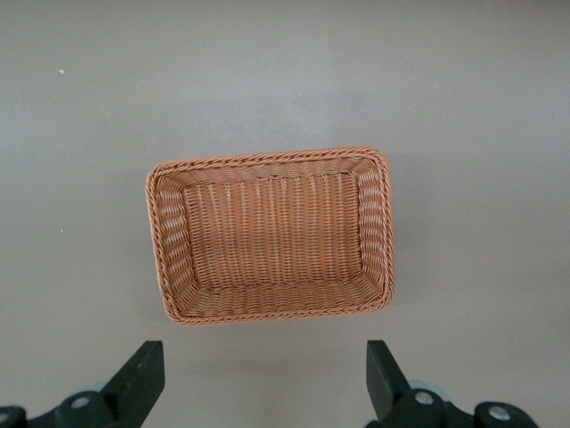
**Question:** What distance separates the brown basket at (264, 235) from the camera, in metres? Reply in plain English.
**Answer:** Looking through the camera, the brown basket is about 0.550 m away.

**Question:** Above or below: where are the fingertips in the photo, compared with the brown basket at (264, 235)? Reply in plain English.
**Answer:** In the photo, the fingertips are below the brown basket at (264, 235).

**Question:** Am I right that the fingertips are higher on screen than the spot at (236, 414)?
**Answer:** Yes.

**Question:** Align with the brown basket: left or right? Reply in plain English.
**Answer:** Relative to my fingers, the brown basket is on my left.

